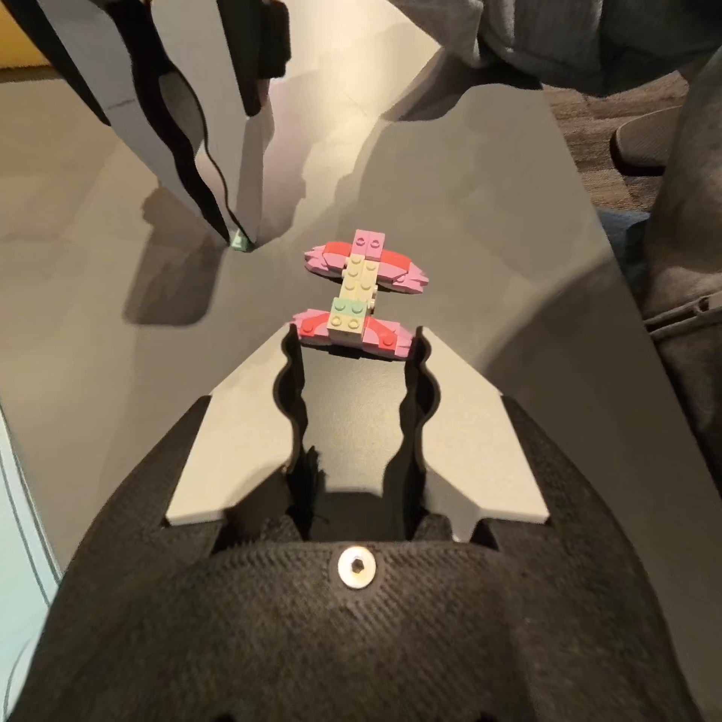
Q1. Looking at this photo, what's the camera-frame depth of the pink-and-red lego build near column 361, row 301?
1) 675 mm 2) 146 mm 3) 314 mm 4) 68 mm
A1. 2

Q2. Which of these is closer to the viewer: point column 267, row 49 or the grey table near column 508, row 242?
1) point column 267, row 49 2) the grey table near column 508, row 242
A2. 1

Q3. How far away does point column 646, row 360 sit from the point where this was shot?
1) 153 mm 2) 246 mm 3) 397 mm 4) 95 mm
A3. 1

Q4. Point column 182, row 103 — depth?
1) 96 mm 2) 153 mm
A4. 2

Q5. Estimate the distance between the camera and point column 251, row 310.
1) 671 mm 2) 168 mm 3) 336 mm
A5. 2

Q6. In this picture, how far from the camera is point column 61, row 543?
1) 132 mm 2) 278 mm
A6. 1

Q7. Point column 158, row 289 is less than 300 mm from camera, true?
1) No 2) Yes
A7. 2

